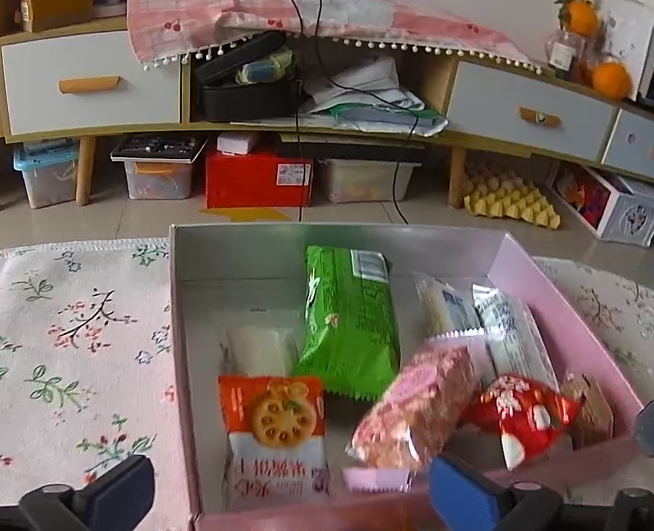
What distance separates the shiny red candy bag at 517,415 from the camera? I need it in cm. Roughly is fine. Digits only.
21
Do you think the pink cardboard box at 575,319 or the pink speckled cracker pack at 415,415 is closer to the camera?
pink speckled cracker pack
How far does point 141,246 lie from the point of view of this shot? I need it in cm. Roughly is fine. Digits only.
36
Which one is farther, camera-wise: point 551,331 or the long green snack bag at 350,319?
point 551,331
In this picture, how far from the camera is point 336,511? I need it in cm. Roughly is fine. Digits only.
17
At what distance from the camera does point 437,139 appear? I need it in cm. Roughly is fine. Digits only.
107
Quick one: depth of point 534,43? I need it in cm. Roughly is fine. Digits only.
121
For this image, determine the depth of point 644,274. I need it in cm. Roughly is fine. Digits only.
118
